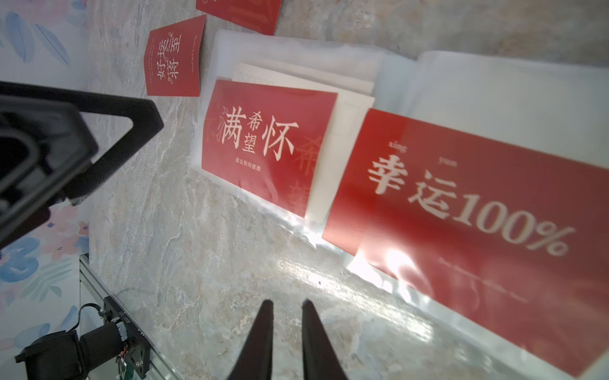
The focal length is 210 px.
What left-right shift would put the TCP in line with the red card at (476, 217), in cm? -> 10.9 cm right.
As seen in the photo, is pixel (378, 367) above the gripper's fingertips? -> No.
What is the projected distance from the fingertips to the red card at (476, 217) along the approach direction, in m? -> 0.044 m.
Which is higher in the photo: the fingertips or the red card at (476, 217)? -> The red card at (476, 217).
